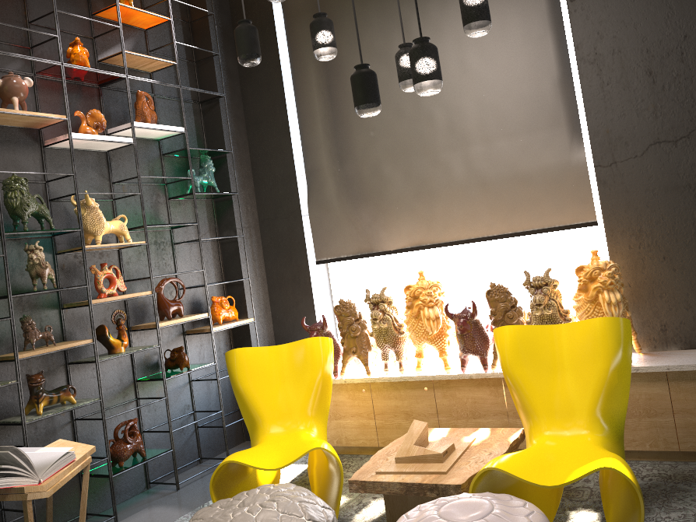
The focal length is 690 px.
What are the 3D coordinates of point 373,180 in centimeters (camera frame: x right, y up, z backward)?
(19, 60, -513)

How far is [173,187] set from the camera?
17.1 ft

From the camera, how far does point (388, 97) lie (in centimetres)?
504

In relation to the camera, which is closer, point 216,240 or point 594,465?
point 594,465

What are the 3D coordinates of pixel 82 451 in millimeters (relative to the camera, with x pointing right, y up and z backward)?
(-1300, -931, -3491)

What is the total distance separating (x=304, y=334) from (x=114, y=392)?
5.17 feet

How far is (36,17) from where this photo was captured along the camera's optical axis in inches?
170

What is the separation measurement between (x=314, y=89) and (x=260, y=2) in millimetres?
921

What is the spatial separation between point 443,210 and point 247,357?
1755 millimetres

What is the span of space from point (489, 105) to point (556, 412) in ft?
7.47

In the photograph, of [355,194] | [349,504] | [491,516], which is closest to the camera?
[491,516]

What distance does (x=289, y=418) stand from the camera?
4.04m

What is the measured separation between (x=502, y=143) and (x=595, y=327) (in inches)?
71.7

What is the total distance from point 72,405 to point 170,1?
126 inches

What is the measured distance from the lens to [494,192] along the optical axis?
15.4 ft

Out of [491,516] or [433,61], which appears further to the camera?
[433,61]

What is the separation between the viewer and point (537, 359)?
3.33 m

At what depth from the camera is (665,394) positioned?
3700 millimetres

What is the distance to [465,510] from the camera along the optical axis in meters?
2.52

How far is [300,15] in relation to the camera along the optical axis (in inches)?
212

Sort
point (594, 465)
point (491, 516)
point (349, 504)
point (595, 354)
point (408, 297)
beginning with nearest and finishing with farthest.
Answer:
point (491, 516) → point (594, 465) → point (595, 354) → point (349, 504) → point (408, 297)

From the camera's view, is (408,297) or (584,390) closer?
(584,390)

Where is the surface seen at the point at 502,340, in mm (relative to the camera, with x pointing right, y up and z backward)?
(757, -387, -3397)
